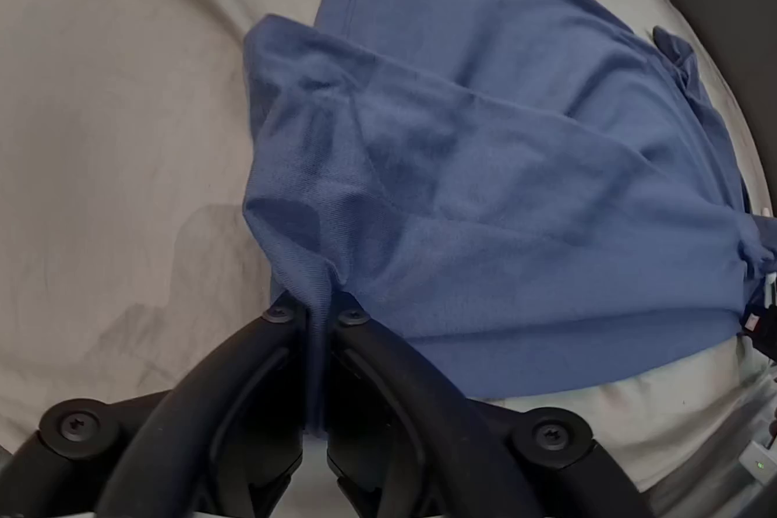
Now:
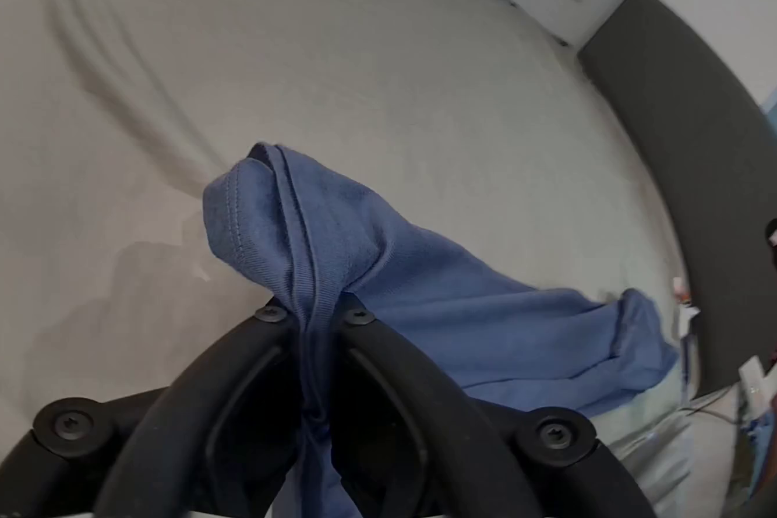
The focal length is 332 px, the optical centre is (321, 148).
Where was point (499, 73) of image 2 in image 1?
out of view
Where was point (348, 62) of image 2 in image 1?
out of view
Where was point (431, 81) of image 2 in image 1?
out of view
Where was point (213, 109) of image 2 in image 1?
out of view
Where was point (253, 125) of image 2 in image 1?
out of view
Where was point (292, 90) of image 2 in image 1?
out of view
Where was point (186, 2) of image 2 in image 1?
out of view
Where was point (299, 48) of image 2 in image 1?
out of view
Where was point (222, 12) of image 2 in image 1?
out of view
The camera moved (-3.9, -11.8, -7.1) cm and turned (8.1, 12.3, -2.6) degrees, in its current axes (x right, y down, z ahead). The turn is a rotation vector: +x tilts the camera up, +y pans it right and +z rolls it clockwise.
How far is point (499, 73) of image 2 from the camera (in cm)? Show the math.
Match in image 1: out of view, so can't triangulate
Depth by eye ≈ 58.3 cm
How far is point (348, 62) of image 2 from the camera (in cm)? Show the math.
Match in image 1: out of view, so can't triangulate
Depth by eye ≈ 39.2 cm
